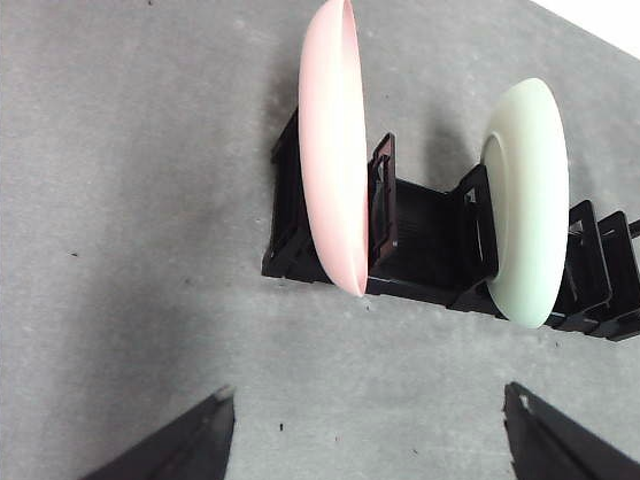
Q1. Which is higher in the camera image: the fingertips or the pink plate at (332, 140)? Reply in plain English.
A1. The pink plate at (332, 140) is higher in the camera image.

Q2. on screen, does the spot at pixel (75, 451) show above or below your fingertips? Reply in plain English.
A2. The spot at pixel (75, 451) appears below the fingertips in the camera image.

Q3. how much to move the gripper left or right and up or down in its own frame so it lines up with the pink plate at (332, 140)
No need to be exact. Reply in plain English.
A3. The gripper should go 2 cm to the left and 4 cm up.

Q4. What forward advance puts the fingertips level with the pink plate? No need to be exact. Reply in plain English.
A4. Around 18 cm forward.

